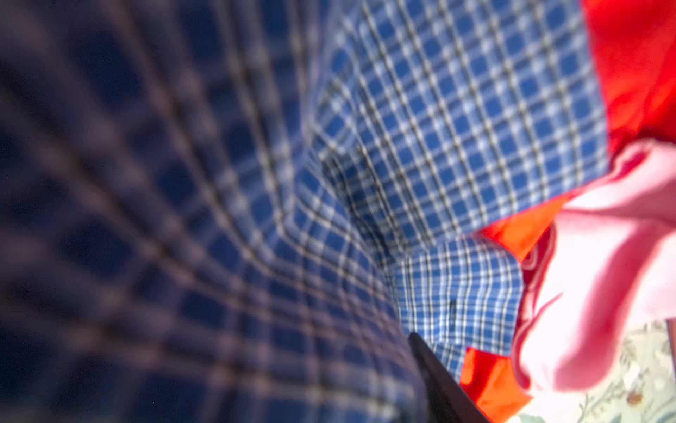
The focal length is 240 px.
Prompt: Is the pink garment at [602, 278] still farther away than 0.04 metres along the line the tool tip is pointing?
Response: no

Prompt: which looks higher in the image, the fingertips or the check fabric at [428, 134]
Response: the check fabric at [428, 134]

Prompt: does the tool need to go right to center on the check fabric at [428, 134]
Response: yes

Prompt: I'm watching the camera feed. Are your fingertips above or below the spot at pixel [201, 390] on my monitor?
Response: above

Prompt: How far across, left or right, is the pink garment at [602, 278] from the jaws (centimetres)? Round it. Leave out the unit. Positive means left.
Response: -13

